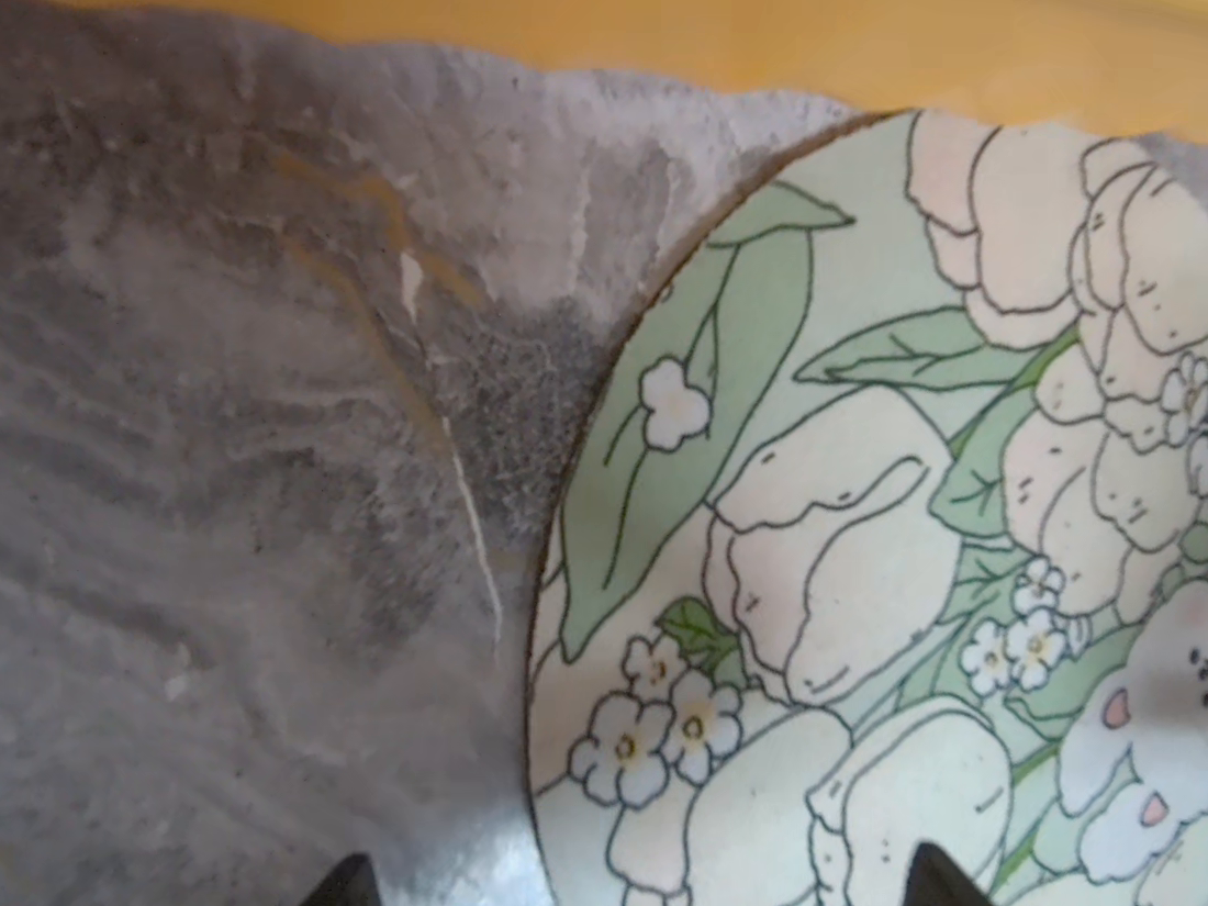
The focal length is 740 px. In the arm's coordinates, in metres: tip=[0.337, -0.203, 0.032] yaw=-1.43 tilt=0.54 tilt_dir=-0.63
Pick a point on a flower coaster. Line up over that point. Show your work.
Flower coaster: at (897, 563)
Spot straight below the gripper: (603, 804)
Offset right in the image ≈ 0.053 m
Offset up in the image ≈ 0.030 m
Image right, in the arm's axes = (cos(yaw), sin(yaw)) = (cos(-1.43), sin(-1.43)) = (0.140, -0.990)
Image up, in the arm's axes = (-sin(yaw), cos(yaw)) = (0.990, 0.140)
Move = offset right × image right + offset up × image up = 0.053 × (0.140, -0.990) + 0.030 × (0.990, 0.140) = (0.037, -0.048) m
Goal = tip + move = (0.337, -0.203) + (0.037, -0.048) = (0.374, -0.251) m
Length of the move = √(0.037² + (-0.048)²) = 0.061 m
Lined up to begin with (within 0.02 m)? 0.061 ≥ 0.02, so no
